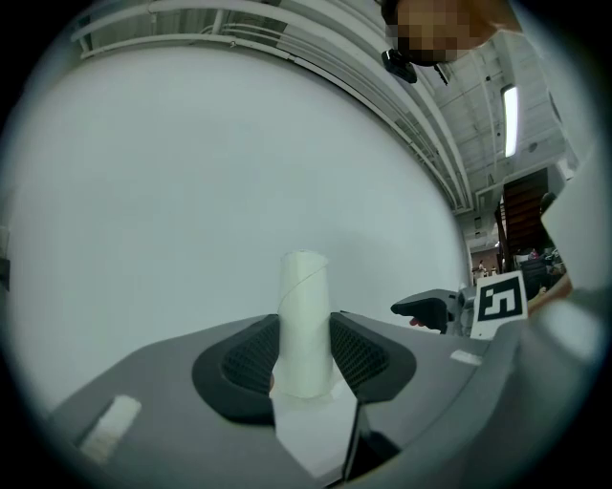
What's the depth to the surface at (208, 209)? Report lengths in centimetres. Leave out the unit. 26
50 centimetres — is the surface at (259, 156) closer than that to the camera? Yes
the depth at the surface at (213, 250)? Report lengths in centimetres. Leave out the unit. 25
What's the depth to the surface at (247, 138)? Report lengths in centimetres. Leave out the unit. 35
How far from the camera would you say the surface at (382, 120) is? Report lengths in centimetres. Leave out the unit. 107
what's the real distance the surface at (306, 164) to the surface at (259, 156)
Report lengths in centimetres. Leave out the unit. 15
